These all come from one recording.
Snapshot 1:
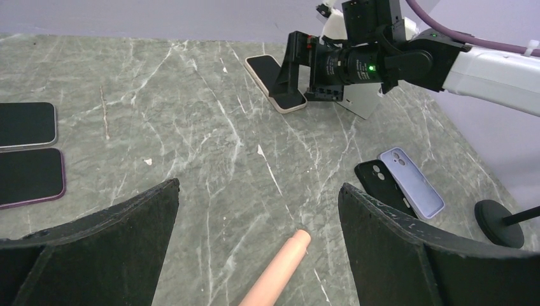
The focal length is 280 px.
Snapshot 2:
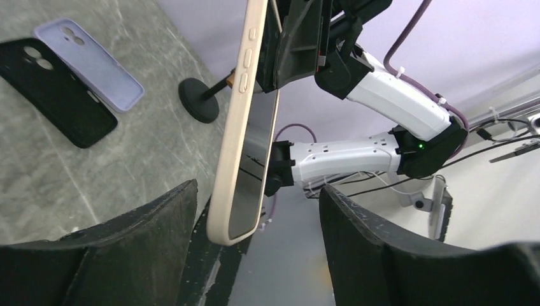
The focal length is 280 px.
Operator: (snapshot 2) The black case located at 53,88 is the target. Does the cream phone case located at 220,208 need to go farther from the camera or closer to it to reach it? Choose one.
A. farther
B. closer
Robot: A
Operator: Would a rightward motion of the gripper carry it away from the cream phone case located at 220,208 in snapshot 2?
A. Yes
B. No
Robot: A
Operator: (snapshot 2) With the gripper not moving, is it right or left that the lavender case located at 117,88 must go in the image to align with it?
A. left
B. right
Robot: B
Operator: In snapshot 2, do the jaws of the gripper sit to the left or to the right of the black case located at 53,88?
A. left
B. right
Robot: B
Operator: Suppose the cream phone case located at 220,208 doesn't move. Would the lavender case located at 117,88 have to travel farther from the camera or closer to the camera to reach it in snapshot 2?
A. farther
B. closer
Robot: B
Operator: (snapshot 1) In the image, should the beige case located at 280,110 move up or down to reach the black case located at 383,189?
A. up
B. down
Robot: B
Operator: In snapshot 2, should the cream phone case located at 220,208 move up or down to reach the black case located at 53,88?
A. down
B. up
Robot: B
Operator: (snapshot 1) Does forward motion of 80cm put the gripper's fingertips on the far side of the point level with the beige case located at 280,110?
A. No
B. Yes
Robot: B
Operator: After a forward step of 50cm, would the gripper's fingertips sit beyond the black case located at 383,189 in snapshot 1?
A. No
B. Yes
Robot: B
